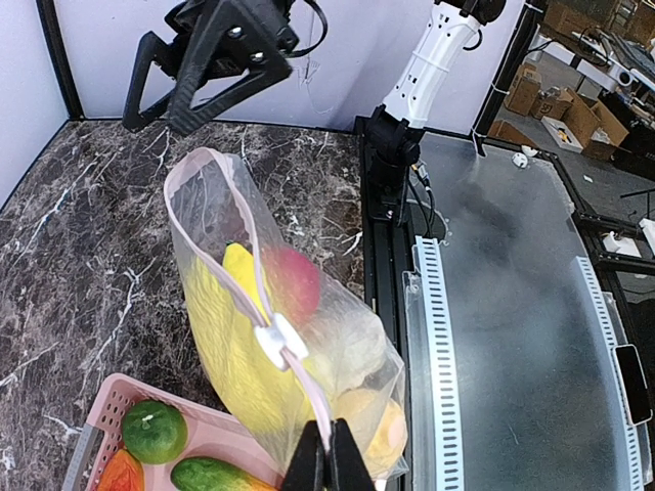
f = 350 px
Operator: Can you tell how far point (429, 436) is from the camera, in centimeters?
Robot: 37.7 cm
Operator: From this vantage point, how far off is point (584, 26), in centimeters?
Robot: 272.9 cm
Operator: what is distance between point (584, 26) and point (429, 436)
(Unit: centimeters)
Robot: 476.5 cm
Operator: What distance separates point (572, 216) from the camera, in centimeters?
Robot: 65.5 cm
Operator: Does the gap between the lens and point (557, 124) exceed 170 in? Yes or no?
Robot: no
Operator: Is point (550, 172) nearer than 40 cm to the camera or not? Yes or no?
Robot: no
